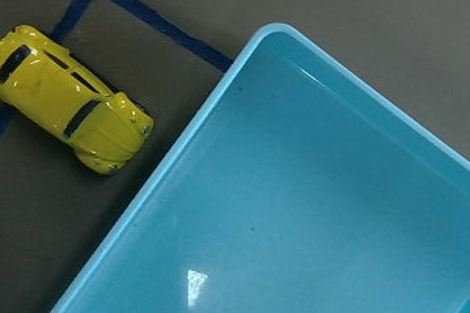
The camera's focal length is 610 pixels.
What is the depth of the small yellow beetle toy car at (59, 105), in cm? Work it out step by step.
Physical size ≈ 4.2 cm
Endpoints: (43, 127), (87, 70)
Size in pixels = sqrt((87 - 43)^2 + (127 - 70)^2) = 72 px
Depth = focal length * physical size / size in pixels = 610 * 4.2 / 72 = 35.6 cm
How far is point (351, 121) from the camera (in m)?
0.41
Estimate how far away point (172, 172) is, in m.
0.40
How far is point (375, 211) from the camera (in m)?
0.41
